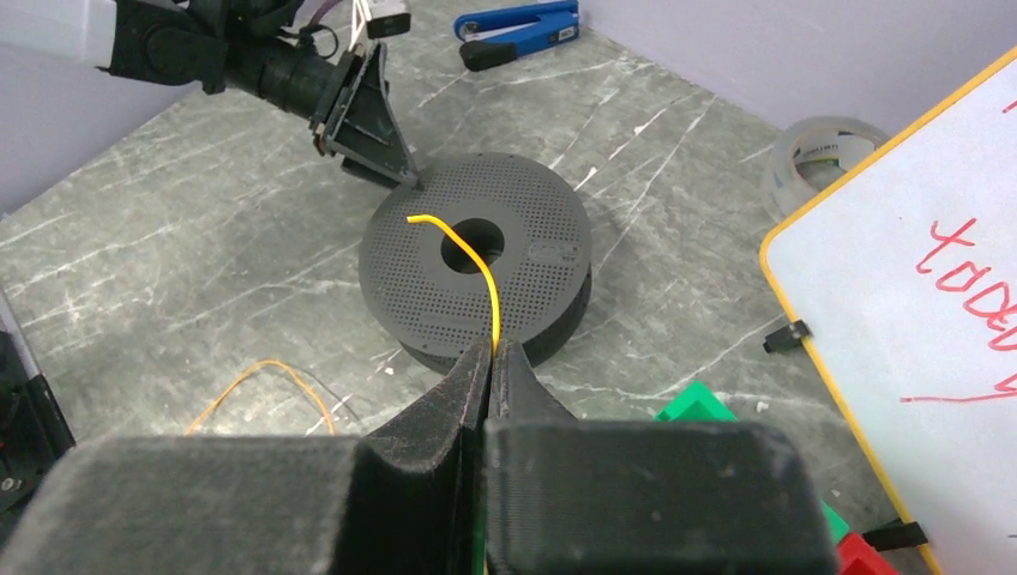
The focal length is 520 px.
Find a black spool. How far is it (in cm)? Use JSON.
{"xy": [506, 203], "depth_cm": 45.6}
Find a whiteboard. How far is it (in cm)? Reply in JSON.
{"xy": [888, 260], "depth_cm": 36.0}
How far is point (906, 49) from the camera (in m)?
0.41
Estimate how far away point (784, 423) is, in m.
0.41
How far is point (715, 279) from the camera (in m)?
0.47
